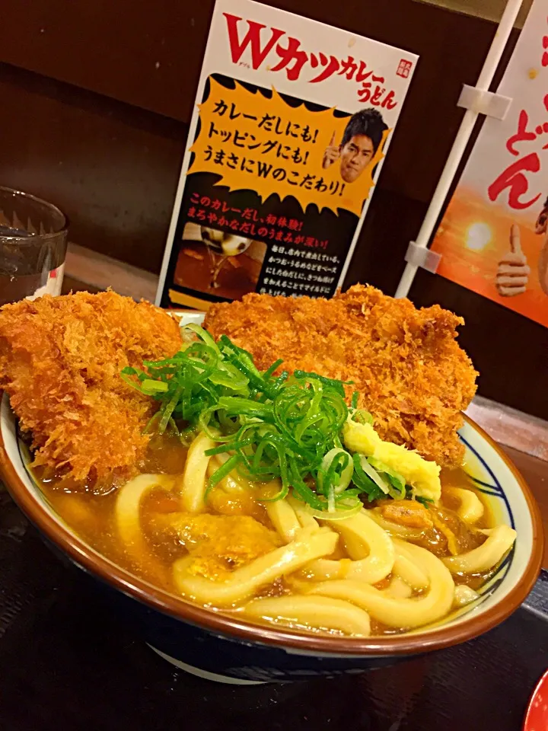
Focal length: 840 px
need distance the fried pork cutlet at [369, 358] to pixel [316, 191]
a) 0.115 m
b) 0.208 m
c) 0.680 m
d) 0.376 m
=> a
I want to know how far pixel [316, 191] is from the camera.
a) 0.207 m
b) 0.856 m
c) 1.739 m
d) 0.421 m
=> d
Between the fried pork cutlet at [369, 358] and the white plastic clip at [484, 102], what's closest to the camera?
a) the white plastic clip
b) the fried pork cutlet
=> b
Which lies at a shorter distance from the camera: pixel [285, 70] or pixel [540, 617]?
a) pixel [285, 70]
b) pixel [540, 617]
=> b
